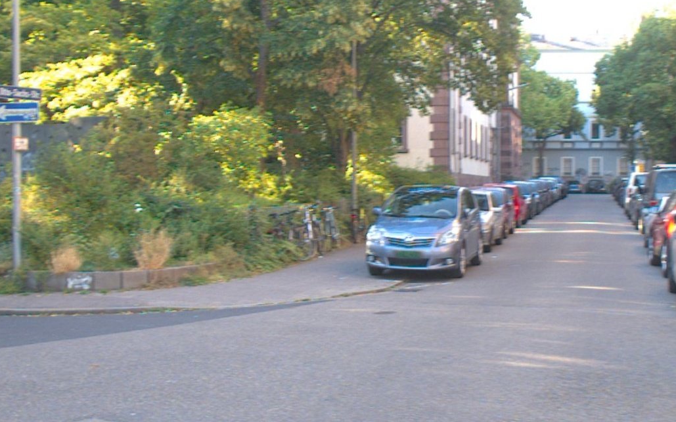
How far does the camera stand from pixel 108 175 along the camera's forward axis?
22.6 m

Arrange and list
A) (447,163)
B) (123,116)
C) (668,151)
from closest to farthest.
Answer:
(123,116), (447,163), (668,151)

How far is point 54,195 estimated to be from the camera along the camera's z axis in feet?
64.3

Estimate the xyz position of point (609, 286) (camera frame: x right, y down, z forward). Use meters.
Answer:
(4.54, 1.20, 17.60)

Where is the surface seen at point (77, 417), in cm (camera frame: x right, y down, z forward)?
(-184, 139, 767)

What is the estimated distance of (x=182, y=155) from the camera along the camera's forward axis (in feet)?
76.4

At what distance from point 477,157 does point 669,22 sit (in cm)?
1547

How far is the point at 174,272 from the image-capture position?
17.3 m

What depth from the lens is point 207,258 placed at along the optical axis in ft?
59.1

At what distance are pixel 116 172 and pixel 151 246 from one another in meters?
5.97

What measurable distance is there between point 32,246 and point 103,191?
1864mm

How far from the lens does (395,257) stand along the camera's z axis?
740 inches

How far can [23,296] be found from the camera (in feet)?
55.0

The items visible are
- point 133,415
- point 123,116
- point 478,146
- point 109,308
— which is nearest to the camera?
point 133,415

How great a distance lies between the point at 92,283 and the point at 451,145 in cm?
3939

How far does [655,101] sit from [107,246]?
5592cm

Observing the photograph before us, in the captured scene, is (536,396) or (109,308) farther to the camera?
(109,308)

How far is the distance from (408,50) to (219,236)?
14.2m

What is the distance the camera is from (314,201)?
83.6ft

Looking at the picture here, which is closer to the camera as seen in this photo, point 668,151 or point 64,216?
point 64,216

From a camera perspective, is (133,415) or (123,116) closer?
(133,415)

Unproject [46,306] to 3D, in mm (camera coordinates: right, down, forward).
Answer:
(-4096, 1287, 15232)

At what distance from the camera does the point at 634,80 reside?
226 feet
